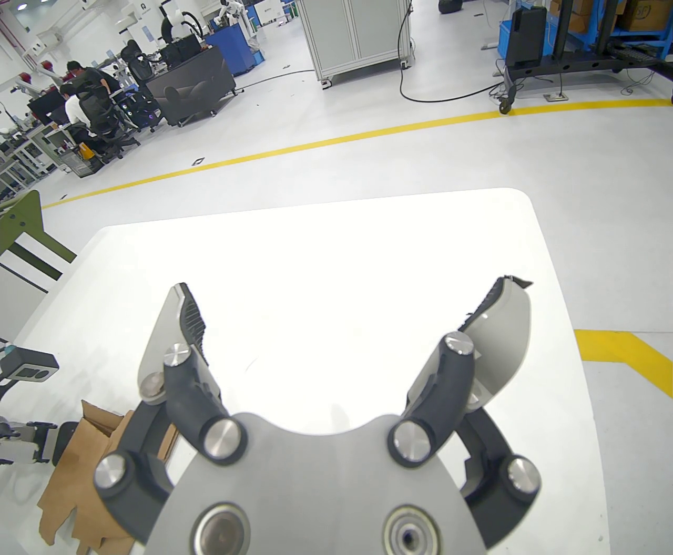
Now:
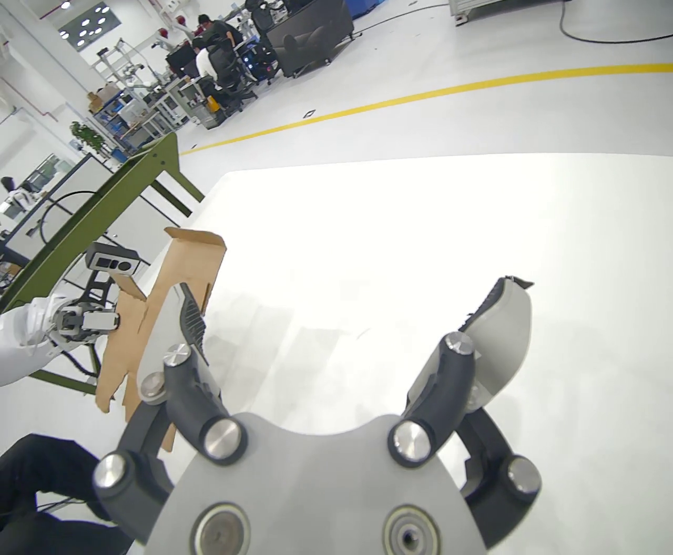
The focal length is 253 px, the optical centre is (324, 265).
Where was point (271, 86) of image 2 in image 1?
[154, 134]
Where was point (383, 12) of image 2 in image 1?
[261, 73]
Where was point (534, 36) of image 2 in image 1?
[386, 98]
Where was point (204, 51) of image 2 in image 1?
[74, 98]
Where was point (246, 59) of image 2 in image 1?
[124, 106]
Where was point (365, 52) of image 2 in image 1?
[248, 106]
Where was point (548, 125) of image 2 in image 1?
[402, 167]
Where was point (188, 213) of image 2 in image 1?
[57, 276]
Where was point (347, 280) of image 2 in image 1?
[232, 317]
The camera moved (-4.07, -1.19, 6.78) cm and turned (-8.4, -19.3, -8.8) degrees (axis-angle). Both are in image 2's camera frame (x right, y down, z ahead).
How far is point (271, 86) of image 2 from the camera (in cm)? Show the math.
In image 1: (154, 134)
Lens distortion: small
With the camera's turn undone = (154, 134) rotated by (8.4, 19.3, 8.8) degrees = (271, 88)
Disparity in y = 88 − 86 = 2 px, too small to triangulate
Depth by eye ≈ 400.3 cm
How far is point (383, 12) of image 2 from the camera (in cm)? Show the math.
In image 1: (261, 73)
Lens distortion: too large to triangulate
Depth by eye ≈ 341.8 cm
